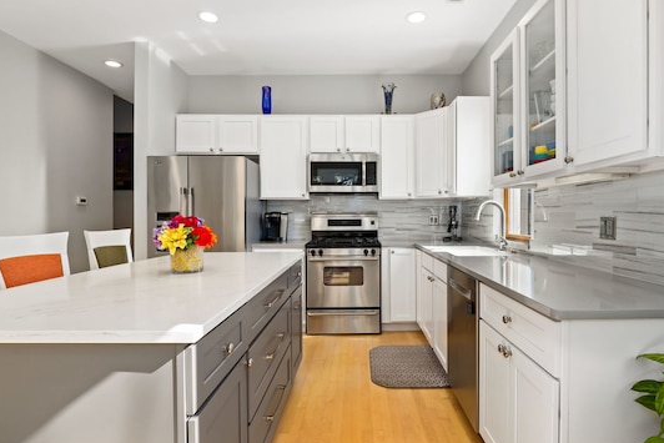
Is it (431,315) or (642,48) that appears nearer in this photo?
(642,48)

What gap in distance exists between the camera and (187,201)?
3.71 metres

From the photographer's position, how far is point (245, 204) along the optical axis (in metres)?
3.69

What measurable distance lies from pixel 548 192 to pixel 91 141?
494cm

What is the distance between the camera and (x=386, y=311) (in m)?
3.87

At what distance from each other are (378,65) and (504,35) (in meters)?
1.40

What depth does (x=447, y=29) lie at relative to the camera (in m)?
3.30

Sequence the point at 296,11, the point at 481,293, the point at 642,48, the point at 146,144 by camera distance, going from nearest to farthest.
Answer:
the point at 642,48 < the point at 481,293 < the point at 296,11 < the point at 146,144

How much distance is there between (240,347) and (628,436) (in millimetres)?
1234

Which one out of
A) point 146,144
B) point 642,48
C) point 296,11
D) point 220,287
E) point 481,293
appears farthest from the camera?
point 146,144

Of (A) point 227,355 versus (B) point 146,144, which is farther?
(B) point 146,144

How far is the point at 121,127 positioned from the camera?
18.9 feet

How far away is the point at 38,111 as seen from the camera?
3951 millimetres

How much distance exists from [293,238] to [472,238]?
196 centimetres

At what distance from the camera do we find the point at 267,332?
1.76m

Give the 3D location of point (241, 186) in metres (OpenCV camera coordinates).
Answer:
(-0.84, -0.32, 3.68)

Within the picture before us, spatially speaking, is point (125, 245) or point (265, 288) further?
point (125, 245)

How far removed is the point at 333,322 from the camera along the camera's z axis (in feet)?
12.5

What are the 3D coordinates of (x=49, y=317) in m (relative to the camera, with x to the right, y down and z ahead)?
(-0.75, 0.26, 1.07)

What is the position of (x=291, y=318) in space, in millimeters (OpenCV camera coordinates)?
(-248, 607, 2417)

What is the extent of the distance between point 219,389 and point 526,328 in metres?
1.04

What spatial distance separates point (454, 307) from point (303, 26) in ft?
8.60

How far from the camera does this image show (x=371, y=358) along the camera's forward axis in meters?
3.15
